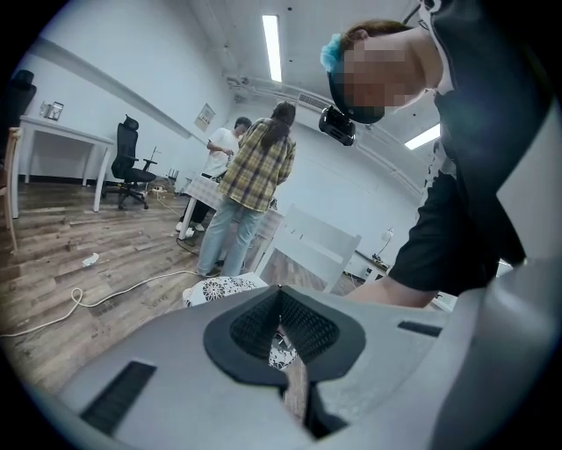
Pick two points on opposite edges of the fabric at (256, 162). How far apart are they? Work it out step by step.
Physical span: about 40.5 cm
Endpoints: (239, 152), (285, 179)
Span in the image = sqrt((285 - 239)^2 + (179 - 152)^2) = 53 px
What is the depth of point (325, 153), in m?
2.847
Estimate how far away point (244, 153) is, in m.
0.861
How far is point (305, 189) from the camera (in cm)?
299.1
